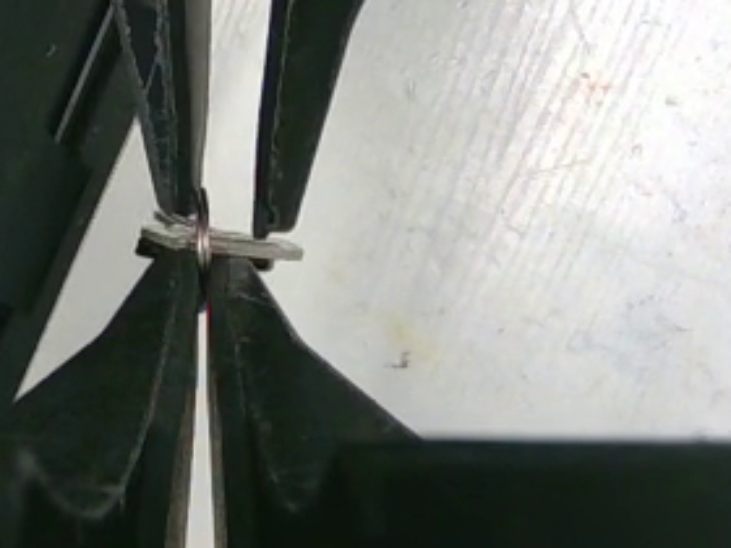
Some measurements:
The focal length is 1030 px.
From the viewpoint of this photo, the surface at [575, 126] is 0.320 metres away.
From where the picture was taken, the surface at [189, 176] is about 0.140 metres away.
The distance from the camera to the surface at [439, 183] is 0.321 metres.
From the camera's viewpoint, the closer of the surface at [251, 371] and the surface at [452, 395] is the surface at [251, 371].
The distance between the lens and the surface at [84, 270] is 0.322 metres.
